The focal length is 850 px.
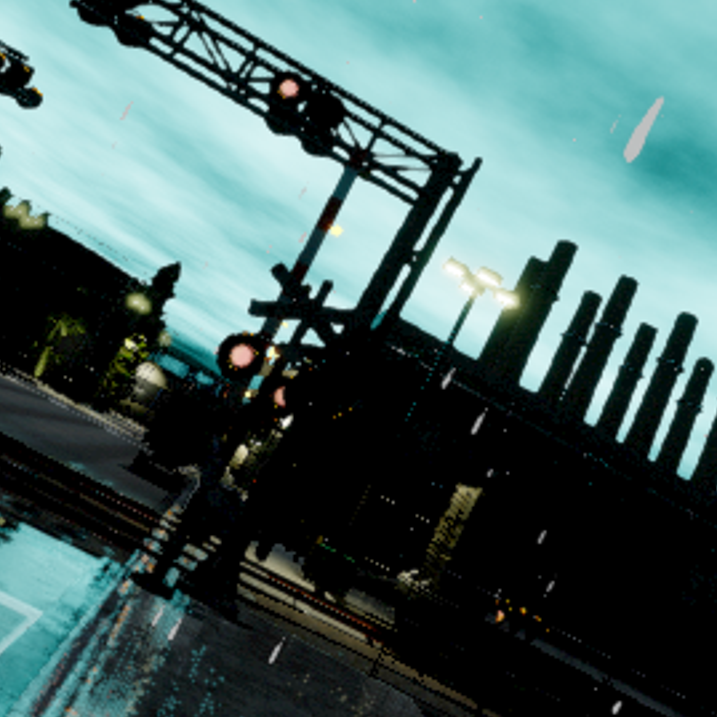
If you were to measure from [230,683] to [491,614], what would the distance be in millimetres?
12383

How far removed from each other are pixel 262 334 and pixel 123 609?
4.50m

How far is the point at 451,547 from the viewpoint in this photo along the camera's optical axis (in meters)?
22.2

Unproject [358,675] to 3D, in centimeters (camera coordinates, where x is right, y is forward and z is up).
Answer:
(17, 1553, -507)

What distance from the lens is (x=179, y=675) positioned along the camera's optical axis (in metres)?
9.84

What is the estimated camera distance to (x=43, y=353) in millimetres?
82479

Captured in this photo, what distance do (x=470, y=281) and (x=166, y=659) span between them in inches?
708

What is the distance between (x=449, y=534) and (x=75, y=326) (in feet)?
222

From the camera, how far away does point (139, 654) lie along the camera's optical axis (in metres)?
9.86

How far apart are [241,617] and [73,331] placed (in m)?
73.3

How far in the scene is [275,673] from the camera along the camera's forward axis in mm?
12372

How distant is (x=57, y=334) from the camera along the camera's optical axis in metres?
83.3

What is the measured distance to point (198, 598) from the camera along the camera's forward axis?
14.8 m

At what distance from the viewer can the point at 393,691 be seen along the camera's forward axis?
15.7 m

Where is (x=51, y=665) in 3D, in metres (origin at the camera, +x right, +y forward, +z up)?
(-2.42, 8.03, -2.39)

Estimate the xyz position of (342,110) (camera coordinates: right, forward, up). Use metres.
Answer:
(-0.25, 15.48, 4.67)

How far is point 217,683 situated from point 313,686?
9.16 feet

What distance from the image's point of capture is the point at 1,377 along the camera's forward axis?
197 ft
